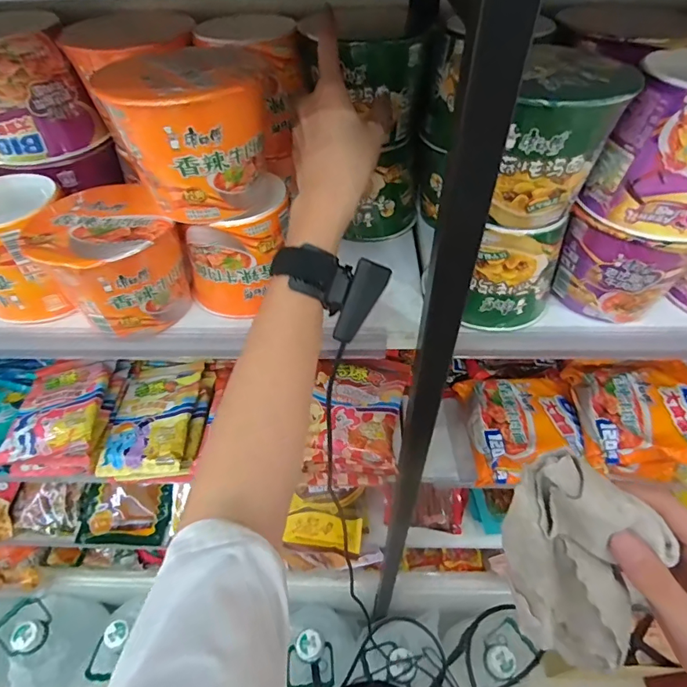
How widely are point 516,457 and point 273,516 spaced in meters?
0.39

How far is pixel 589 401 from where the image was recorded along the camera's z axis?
59.7 centimetres

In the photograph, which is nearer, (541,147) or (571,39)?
(541,147)

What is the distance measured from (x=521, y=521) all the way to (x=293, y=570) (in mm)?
948

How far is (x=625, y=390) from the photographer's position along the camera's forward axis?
598 millimetres

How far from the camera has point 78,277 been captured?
36.1 cm

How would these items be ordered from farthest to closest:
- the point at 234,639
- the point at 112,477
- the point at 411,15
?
the point at 112,477 → the point at 411,15 → the point at 234,639

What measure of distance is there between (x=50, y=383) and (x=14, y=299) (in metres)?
0.23

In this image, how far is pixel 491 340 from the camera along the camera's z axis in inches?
17.37

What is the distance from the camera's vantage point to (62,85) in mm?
444

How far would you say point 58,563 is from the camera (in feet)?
3.37

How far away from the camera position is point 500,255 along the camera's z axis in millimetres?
384

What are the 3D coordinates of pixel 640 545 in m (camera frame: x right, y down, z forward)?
(0.183, 0.125, 0.270)

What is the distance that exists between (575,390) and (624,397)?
0.06 m

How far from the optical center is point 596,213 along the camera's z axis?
14.86 inches

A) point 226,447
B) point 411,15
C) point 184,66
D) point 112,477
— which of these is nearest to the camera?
point 226,447

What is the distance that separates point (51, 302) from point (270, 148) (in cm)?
27.3

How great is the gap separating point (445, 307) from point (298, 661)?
1017mm

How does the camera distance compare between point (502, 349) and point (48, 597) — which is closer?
point (502, 349)

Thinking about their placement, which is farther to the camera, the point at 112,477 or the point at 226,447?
the point at 112,477

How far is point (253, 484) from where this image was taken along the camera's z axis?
0.30 meters

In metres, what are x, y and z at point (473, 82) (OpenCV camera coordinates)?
(0.070, -0.142, 0.238)

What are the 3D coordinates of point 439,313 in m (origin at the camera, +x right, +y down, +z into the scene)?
(0.079, -0.025, 0.362)
